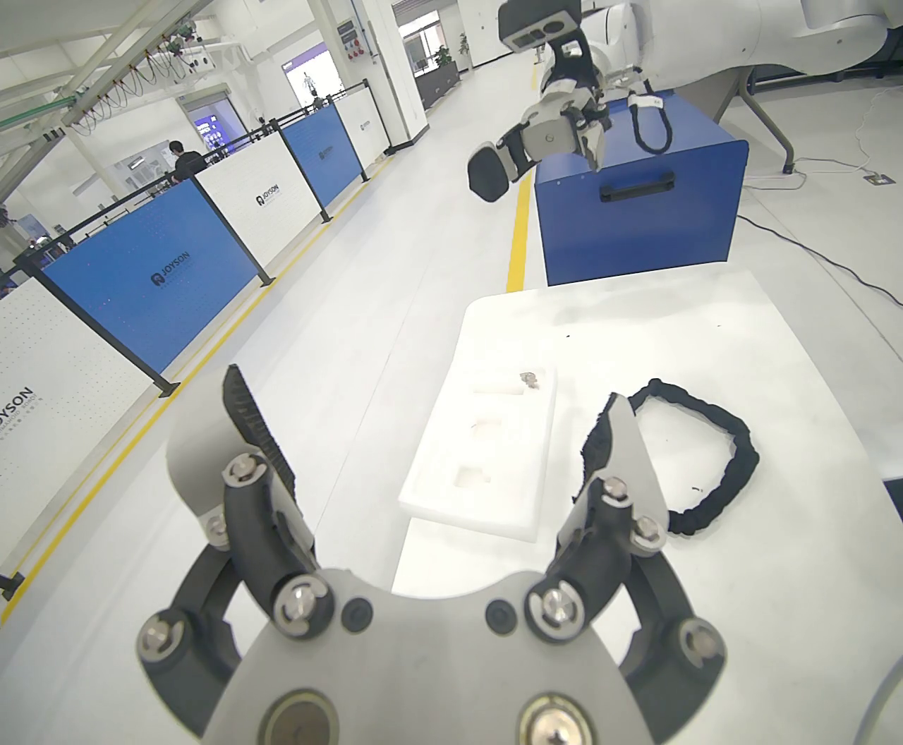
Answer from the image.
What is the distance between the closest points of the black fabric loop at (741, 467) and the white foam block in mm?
Approximately 113 millimeters.
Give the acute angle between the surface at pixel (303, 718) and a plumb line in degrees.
Approximately 74°.
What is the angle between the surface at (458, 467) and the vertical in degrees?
Approximately 86°.
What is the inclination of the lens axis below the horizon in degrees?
Approximately 41°.
